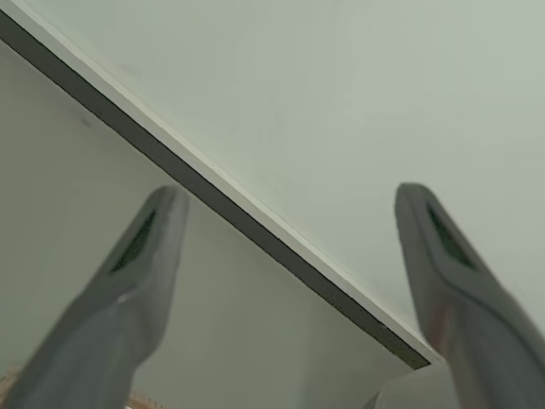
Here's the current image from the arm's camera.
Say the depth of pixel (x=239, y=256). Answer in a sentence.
It's roughly 33.2 inches from the lens.
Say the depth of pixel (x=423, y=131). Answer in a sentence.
It's roughly 27.3 inches from the lens.
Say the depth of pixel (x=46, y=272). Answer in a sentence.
It's roughly 23.4 inches from the lens.
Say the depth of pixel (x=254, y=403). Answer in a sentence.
It's roughly 28.3 inches from the lens.
